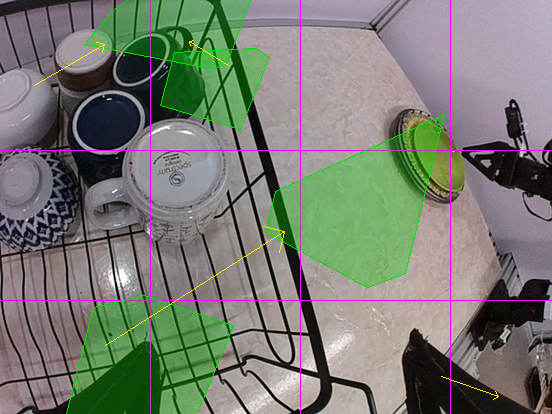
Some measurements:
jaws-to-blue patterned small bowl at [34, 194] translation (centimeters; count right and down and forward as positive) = -22.4, -0.1, 14.2
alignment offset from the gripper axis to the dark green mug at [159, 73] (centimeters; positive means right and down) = -11.4, -8.8
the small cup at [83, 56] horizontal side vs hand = left
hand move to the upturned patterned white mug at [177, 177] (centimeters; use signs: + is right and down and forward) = -7.5, -1.1, 14.5
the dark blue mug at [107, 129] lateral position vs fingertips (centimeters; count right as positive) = -15.1
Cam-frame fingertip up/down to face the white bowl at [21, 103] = up
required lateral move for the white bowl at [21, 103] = left
